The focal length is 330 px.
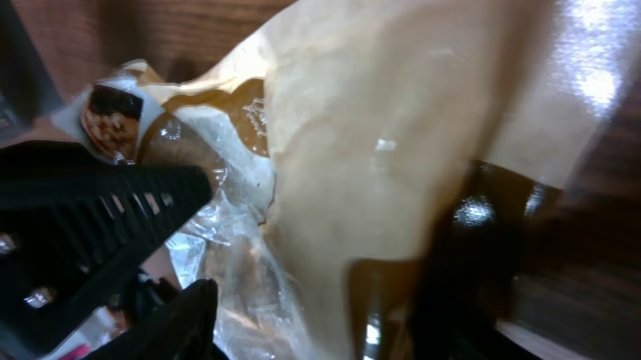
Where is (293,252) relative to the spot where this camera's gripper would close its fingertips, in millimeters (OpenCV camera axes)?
(-7, -13, 1)

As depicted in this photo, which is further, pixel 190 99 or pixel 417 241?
pixel 190 99

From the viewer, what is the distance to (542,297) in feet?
0.249

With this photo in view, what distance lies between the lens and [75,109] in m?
0.139

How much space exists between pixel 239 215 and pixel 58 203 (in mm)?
55

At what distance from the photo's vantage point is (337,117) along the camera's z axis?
7.9 cm

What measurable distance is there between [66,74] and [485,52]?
0.352 meters

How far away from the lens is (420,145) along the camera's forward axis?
71 millimetres

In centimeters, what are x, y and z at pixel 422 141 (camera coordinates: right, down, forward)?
(2.3, -0.8, 7.1)

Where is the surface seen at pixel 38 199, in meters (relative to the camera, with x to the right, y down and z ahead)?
(-0.084, 0.006, 0.097)

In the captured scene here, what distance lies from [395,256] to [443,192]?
0.064 feet

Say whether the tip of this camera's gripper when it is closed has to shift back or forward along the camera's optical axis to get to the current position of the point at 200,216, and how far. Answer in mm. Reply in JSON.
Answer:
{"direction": "forward", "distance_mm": 37}

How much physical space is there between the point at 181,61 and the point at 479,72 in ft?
0.408

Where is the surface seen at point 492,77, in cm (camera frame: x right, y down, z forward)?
(3.3, -1.9, 6.2)

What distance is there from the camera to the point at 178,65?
0.145 m

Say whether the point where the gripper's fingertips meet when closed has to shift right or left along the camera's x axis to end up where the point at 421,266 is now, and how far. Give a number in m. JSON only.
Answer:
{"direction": "right", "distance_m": 0.027}

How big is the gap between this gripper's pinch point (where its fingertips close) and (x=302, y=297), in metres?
0.005

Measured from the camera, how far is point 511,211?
72 millimetres

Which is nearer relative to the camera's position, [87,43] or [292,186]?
[292,186]

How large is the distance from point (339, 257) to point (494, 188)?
4.1cm

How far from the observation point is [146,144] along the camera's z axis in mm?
132

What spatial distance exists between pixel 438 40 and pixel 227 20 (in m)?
0.075

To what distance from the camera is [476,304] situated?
0.089 m

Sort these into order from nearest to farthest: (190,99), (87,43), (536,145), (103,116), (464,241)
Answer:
1. (536,145)
2. (464,241)
3. (190,99)
4. (103,116)
5. (87,43)

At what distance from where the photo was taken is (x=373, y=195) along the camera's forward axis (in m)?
0.077

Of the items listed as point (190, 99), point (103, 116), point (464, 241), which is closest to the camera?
point (464, 241)

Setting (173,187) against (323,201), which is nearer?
(323,201)
